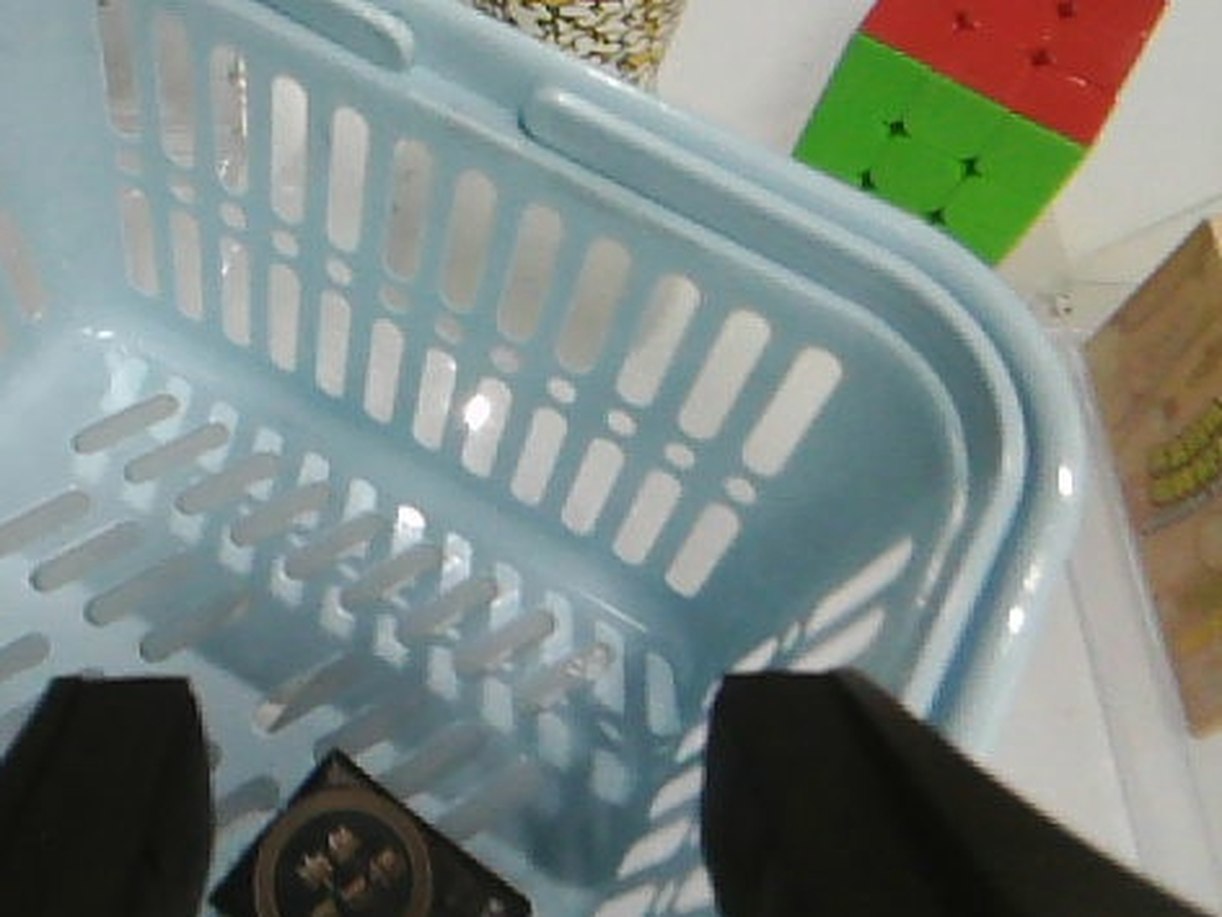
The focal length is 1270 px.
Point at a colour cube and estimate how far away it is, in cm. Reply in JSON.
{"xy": [972, 91], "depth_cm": 43.6}
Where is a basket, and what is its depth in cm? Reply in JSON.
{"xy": [120, 288], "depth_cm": 44.9}
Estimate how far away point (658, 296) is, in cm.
31.4
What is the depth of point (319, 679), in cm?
40.3
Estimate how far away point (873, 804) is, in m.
0.093
